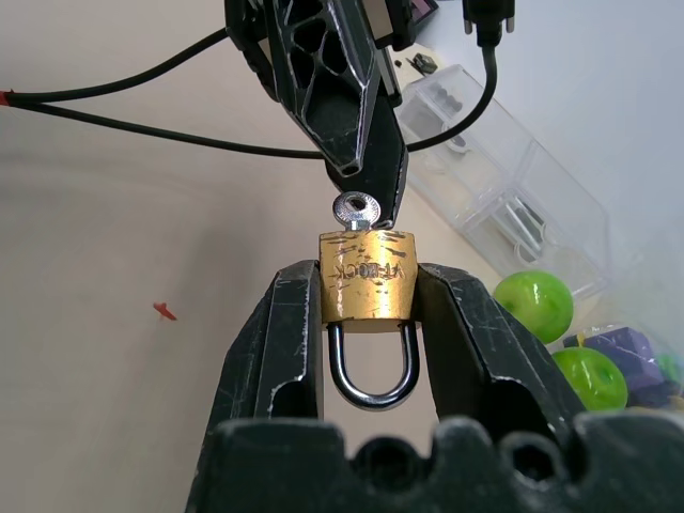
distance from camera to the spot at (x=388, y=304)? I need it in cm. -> ~9.3 centimeters.
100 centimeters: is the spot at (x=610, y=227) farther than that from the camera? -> No.
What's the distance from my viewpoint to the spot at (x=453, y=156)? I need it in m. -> ~0.462 meters.
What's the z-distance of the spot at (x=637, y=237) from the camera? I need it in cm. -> ~53.4 centimeters.
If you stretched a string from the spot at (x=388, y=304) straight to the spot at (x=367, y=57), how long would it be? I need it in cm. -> ~6.3 centimeters.
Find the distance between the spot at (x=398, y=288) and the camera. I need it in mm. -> ~96 millimeters.
